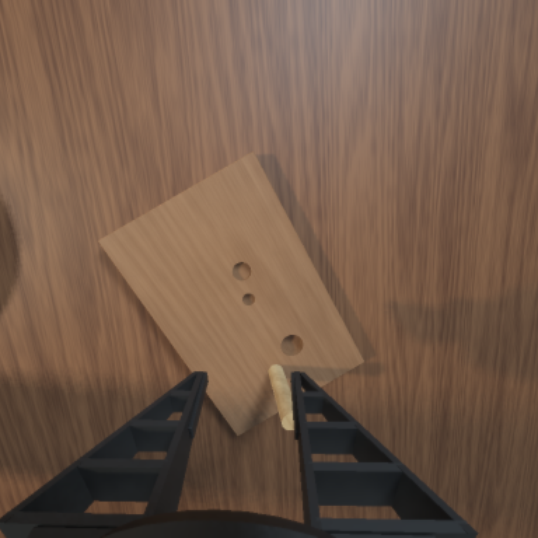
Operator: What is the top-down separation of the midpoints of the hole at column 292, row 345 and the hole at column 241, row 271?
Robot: 2.8 inches
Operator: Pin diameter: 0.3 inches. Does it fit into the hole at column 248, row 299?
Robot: yes
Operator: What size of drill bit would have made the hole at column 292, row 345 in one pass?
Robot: 0.7 inches
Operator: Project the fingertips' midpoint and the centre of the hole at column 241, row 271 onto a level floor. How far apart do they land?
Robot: 0.9 inches
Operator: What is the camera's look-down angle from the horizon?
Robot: 76 degrees
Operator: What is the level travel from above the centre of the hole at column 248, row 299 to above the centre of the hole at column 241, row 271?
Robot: 0.9 inches
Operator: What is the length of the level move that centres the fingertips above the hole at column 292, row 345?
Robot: 2.2 inches
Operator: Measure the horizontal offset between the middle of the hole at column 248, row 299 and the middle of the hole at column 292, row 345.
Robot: 2.0 inches
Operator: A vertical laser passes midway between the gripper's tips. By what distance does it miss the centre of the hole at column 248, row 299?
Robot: 0.3 inches
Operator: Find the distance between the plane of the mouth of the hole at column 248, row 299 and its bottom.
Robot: 0.2 inches
